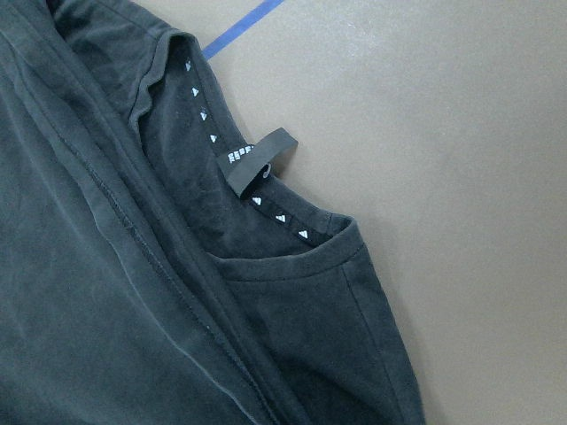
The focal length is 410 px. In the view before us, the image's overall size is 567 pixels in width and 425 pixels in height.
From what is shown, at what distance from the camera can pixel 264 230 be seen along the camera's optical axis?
267 mm

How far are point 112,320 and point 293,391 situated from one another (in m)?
0.14

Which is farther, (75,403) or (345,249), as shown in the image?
(75,403)

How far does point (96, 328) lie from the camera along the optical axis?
0.957 feet

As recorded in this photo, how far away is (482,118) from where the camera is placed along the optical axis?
0.24 meters

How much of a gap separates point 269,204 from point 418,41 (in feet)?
0.46

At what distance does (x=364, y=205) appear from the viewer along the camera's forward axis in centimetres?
25.4

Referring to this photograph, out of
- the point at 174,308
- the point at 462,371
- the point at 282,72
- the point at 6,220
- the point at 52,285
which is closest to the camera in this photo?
the point at 462,371

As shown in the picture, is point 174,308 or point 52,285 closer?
point 174,308

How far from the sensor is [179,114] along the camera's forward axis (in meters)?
0.30

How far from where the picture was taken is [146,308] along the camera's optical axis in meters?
0.26

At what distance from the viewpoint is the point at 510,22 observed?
0.24 meters

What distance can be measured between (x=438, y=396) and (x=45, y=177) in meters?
0.32

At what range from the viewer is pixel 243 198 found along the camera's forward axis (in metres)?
0.27

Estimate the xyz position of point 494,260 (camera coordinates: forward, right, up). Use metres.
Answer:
(0.228, 0.117, -0.028)

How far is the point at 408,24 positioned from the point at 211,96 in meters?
0.14

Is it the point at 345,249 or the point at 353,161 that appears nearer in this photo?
the point at 345,249

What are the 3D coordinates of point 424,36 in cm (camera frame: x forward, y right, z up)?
(25.6, 8.8, 10.9)

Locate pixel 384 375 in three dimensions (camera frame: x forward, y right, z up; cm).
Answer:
(22.9, 5.6, -9.2)

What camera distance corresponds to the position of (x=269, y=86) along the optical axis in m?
0.28

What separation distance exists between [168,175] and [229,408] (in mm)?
161

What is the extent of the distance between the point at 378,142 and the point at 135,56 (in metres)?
0.20

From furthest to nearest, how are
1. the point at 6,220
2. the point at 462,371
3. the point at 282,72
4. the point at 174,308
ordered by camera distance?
the point at 6,220
the point at 282,72
the point at 174,308
the point at 462,371
